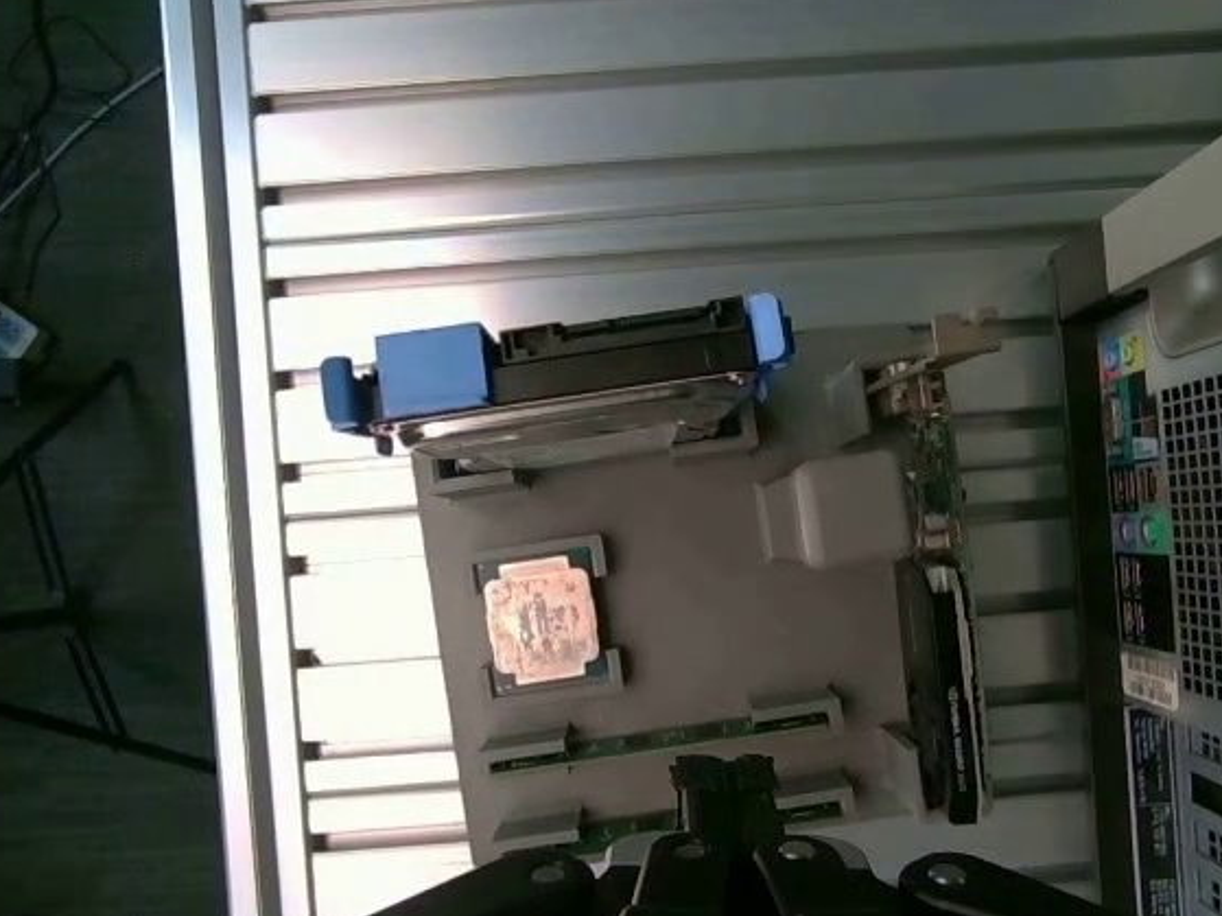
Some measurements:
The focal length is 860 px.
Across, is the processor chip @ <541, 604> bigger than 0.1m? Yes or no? No.
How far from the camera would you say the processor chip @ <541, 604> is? 13.7in.
